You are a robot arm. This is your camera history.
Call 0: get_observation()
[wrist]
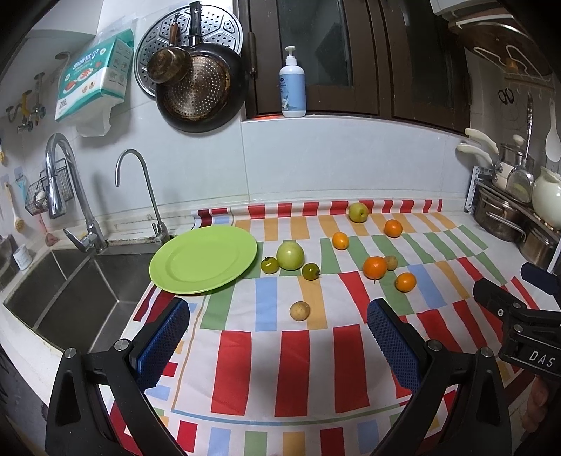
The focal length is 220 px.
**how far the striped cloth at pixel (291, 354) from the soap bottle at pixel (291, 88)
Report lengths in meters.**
0.518

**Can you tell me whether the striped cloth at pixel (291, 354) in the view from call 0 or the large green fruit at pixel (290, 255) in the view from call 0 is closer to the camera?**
striped cloth

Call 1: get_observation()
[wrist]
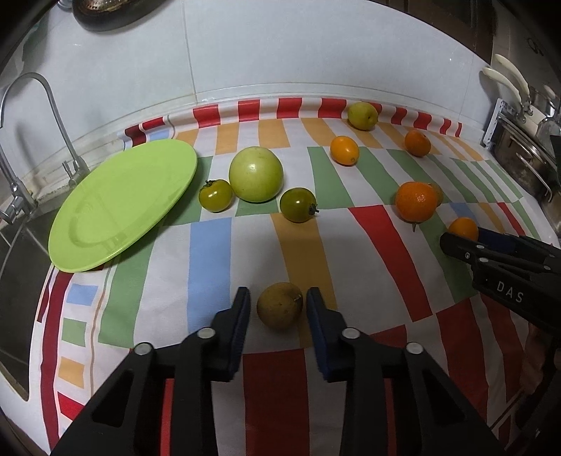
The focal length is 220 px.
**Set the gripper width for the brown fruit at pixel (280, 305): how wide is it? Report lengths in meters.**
0.024

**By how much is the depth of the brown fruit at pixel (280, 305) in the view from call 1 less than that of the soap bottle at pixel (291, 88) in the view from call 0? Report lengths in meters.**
0.299

